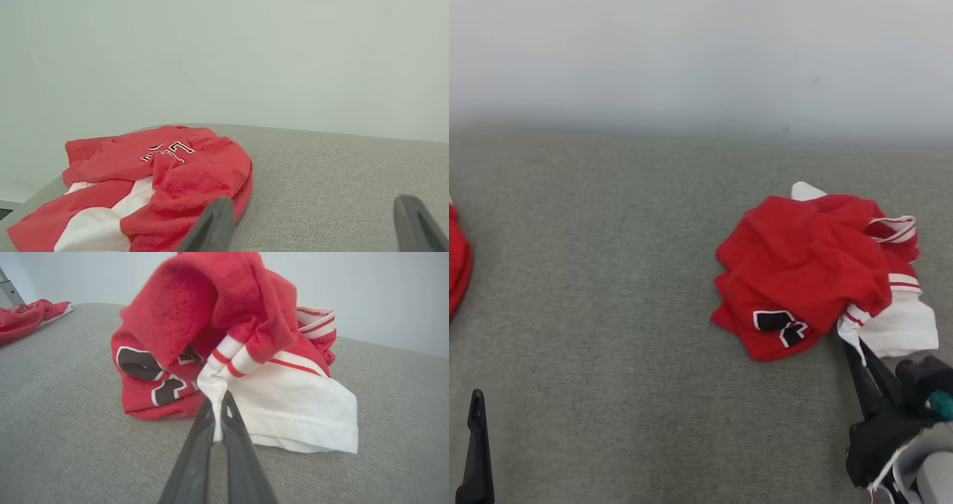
Is point (116, 187) at less than 0.2 m from the camera? -> no
How distant is point (279, 135) from point (344, 228)? Measure in metres. -> roughly 0.213 m
Estimate how far from the lens point (279, 135) is. Measure in metres. -> roughly 0.486 m
